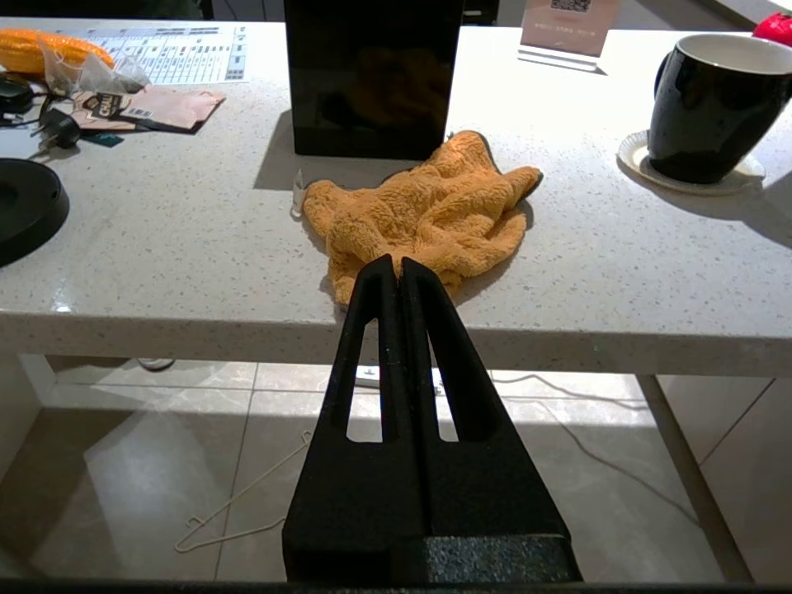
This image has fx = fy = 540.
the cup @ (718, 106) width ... 0.10 m
